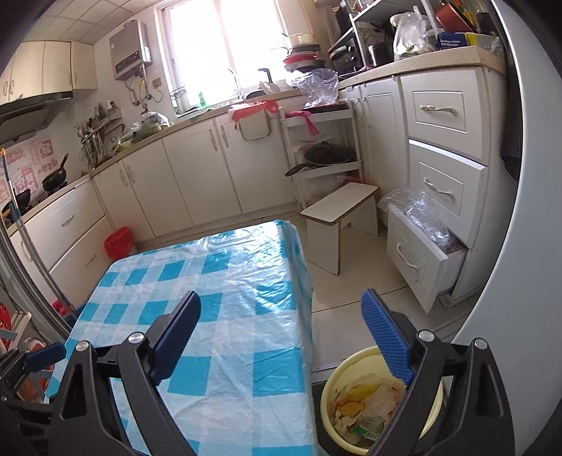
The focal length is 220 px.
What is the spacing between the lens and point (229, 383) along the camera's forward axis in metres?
0.187

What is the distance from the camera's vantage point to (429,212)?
1.669 feet

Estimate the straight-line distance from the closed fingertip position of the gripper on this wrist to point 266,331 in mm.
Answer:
137

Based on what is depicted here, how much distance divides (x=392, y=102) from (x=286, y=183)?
0.835m

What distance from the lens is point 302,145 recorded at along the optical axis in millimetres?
1097

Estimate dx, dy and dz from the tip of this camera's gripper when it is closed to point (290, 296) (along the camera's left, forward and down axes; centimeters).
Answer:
(-1.1, 15.3, 4.5)

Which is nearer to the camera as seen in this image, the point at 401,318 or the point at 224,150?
the point at 401,318

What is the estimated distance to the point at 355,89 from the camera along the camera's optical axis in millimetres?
788

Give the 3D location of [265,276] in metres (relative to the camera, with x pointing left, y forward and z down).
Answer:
(0.024, 0.328, 0.064)

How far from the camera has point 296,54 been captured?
106.2 centimetres

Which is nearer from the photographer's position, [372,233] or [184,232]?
[372,233]

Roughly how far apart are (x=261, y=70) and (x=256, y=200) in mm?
999

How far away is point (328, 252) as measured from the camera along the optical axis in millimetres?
857

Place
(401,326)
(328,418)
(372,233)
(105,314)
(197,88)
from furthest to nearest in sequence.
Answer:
(197,88) → (372,233) → (105,314) → (328,418) → (401,326)

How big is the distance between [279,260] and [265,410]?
0.772 ft

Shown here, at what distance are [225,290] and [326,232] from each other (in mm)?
570

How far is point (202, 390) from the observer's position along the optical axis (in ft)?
0.592

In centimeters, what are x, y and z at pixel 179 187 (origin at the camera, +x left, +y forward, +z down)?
(66.5, 128.9, -31.1)

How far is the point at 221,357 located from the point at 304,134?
3.697 feet

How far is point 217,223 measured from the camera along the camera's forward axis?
1.440 meters

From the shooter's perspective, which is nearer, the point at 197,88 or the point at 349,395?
the point at 349,395

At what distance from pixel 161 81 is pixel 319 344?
7.004 ft

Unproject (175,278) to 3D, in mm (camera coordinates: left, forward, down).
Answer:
(202, 374, 84)

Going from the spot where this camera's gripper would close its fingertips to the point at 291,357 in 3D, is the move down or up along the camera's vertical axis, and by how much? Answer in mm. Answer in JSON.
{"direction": "down", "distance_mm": 93}

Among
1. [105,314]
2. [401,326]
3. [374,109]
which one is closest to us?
[401,326]

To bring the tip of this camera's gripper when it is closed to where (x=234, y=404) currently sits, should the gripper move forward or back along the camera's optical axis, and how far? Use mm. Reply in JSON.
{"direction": "forward", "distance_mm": 34}

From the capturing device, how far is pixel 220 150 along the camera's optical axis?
1.183 m
